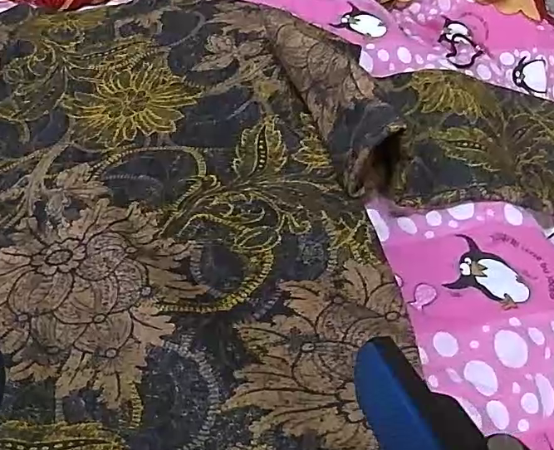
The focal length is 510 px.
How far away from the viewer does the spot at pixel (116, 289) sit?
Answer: I'd estimate 26.6 centimetres.
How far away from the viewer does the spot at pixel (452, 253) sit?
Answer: I'd estimate 30.4 centimetres.
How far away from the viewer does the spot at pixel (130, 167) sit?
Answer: I'd estimate 33.2 centimetres.
